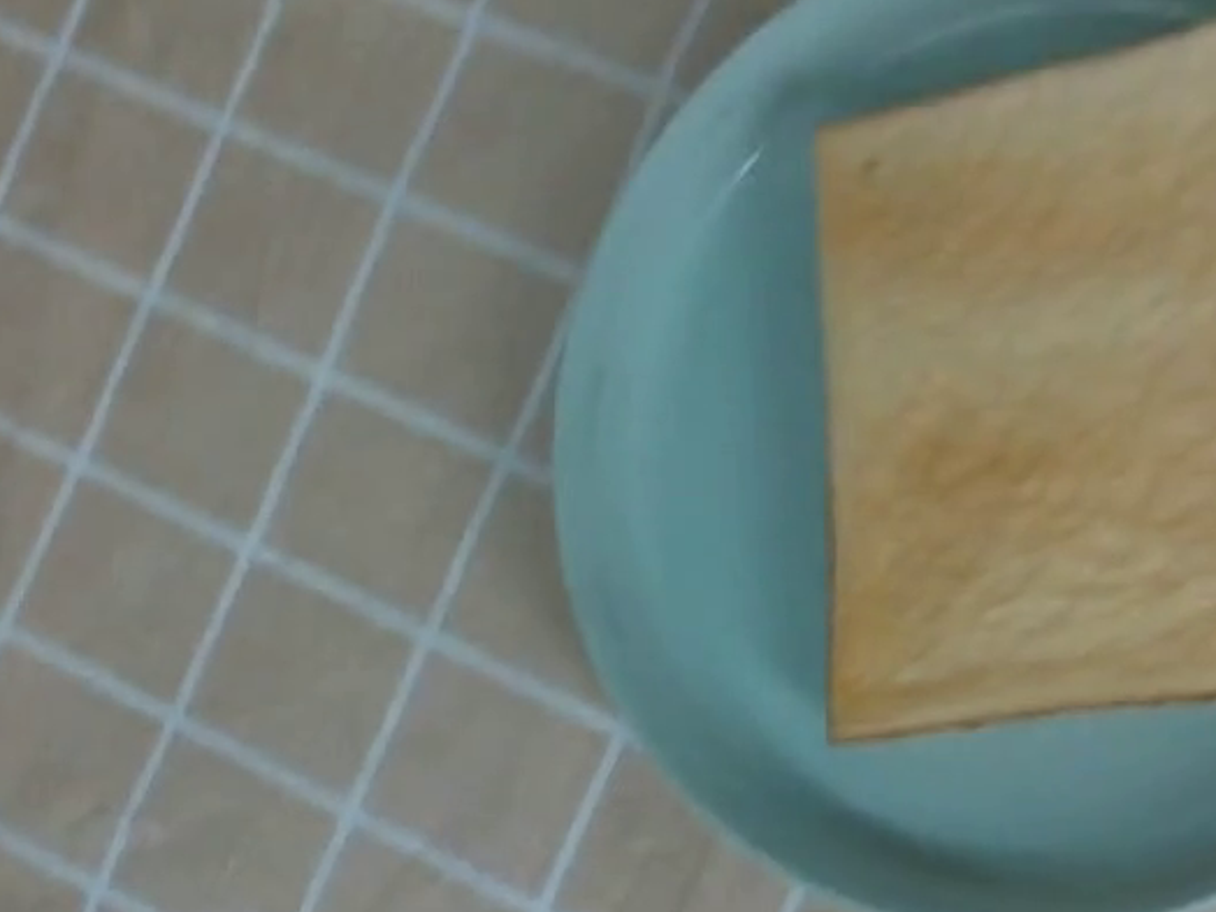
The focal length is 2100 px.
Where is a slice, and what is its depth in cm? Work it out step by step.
Pixel: (1147, 502)
Endpoints: (1106, 56), (1159, 699)
Span in the image = √((1159 − 1106)² + (699 − 56)²) = 645 px
Real span ≈ 11.0 cm
Depth = focal length × real span ÷ span in the image = 2100 × 11.0 ÷ 645 = 35.8 cm
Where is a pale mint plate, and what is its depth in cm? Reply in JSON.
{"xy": [1075, 822], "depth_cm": 38.8}
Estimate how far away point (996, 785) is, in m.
0.39
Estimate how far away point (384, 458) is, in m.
0.45
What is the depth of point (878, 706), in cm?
38.0
